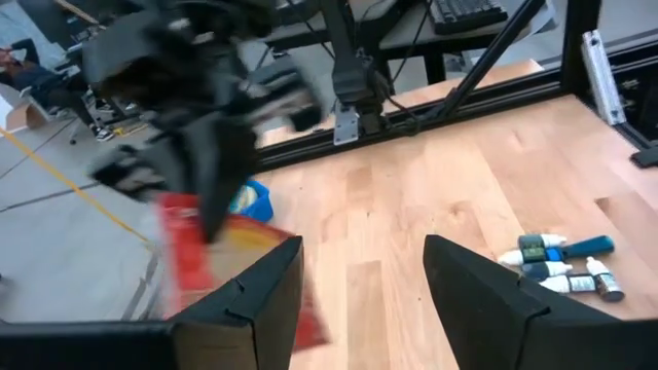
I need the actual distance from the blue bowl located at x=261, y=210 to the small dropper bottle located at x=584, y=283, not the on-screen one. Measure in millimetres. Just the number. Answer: 447
